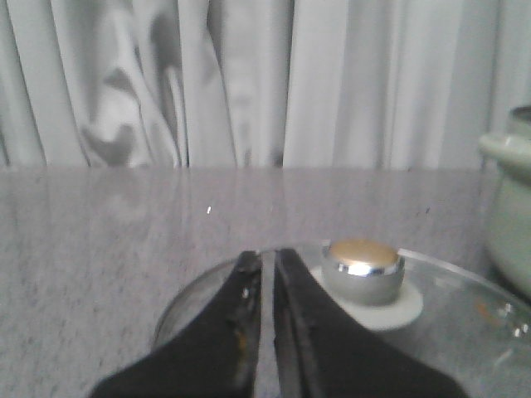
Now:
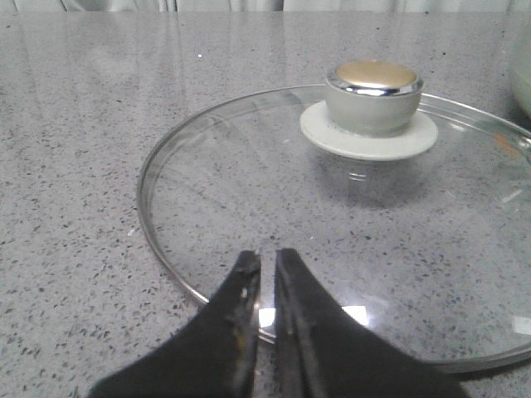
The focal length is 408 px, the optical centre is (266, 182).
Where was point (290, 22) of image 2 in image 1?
[289, 178]
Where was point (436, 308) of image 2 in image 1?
out of view
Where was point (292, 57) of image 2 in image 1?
[291, 212]
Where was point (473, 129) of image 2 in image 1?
[459, 290]
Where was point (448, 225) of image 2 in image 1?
hidden
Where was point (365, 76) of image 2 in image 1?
[355, 255]
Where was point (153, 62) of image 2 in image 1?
[166, 216]
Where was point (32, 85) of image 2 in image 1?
[56, 240]
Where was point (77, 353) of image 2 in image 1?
out of view
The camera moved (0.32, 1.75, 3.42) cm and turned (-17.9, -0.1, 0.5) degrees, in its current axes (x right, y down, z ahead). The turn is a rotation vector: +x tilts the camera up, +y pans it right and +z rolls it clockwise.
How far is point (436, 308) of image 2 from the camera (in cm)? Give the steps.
In image 1: out of view, so can't triangulate
Estimated depth ≈ 16.2 cm
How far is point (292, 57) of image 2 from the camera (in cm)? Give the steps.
In image 1: (291, 212)
Lens distortion: small
Corrected for the turn = (291, 212) rotated by (17.9, 0.1, -0.5) degrees = (292, 82)
Parallax in y = 82 - 57 = 25 px
Pixels from centre = 82 - 182 = -100 px
Depth = (focal length * move down - pixels from centre * move ahead) / parallax = (408 * 1.75 - (-100) * 3.42) / 25 = (714 - (-342)) / 25 = 1056 / 25 = 42.2 cm
